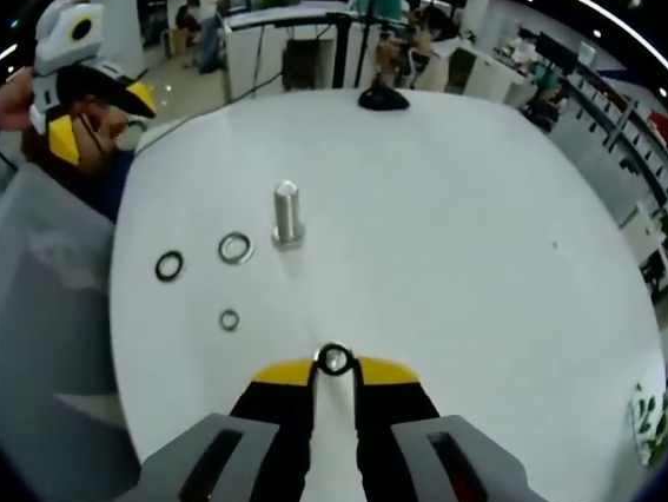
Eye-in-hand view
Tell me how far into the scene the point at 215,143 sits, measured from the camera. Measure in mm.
Around 323 mm.
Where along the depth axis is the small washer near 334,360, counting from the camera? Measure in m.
Around 0.128 m.
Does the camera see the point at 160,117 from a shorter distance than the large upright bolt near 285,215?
No.
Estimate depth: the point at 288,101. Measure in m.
Around 0.408 m.
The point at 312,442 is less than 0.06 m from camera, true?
No.
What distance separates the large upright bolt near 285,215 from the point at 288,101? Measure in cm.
Around 33.0 cm.
